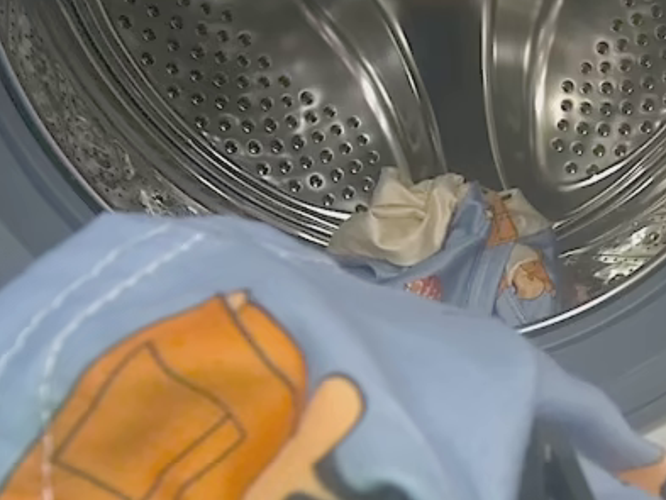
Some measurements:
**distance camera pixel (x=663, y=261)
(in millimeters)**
337 mm

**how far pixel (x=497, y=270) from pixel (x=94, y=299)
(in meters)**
0.335 m

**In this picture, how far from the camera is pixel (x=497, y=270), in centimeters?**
41.7 cm

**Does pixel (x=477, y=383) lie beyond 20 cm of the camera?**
No

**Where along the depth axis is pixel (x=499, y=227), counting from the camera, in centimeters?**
43.5 cm

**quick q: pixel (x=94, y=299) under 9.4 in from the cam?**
Yes

